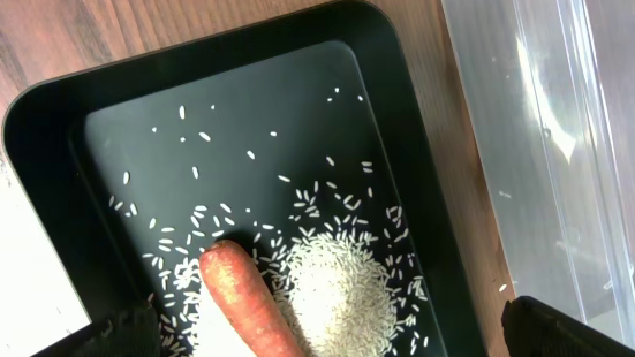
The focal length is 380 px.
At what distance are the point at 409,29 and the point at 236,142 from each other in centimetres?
13.1

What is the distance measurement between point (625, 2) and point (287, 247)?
0.314 metres

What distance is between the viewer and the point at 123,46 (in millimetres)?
203

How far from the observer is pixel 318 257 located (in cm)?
23.3

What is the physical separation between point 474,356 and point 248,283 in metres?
0.155

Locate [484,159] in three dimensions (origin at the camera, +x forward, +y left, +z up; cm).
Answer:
(25.2, -11.4, 1.3)

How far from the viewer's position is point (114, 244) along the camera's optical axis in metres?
0.206

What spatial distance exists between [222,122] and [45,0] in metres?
0.105

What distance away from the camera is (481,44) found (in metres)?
0.214

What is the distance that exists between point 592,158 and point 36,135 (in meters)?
0.255

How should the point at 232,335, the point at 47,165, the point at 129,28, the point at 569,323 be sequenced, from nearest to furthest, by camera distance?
the point at 569,323
the point at 47,165
the point at 129,28
the point at 232,335

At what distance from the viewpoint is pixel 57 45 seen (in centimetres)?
19.6

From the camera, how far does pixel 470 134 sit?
255 millimetres

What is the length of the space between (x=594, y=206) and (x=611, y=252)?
0.023 m

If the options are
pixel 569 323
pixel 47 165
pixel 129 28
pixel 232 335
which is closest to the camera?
pixel 569 323

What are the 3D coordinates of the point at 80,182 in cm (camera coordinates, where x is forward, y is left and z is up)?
(19.9, 12.5, -0.2)

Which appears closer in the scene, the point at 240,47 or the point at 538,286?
the point at 240,47

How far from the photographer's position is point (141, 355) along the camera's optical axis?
89 mm

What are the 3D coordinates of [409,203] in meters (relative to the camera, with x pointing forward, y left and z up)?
(0.238, -0.059, -0.016)

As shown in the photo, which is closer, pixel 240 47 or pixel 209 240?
pixel 240 47

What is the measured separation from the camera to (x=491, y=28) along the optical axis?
0.658 ft

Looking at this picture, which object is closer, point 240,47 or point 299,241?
point 240,47

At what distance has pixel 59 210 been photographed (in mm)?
176
